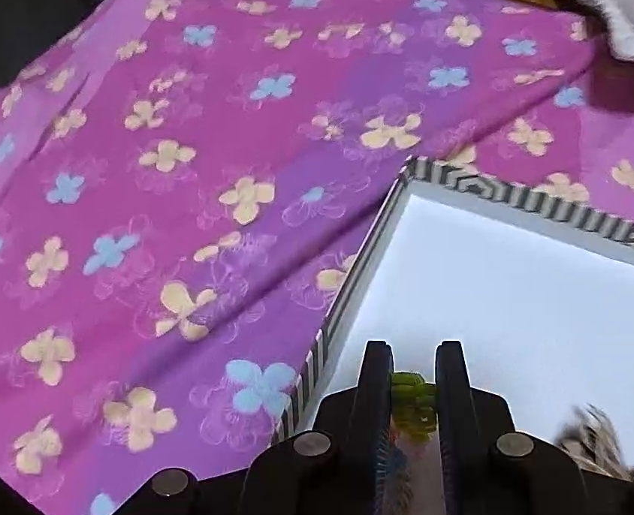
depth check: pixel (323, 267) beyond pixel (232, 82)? No.
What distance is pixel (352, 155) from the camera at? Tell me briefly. 324 mm from the camera.
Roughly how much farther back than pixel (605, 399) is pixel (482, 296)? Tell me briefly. That's about 45 mm.
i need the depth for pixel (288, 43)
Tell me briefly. Close to 427 mm.
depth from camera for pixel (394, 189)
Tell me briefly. Around 263 mm.
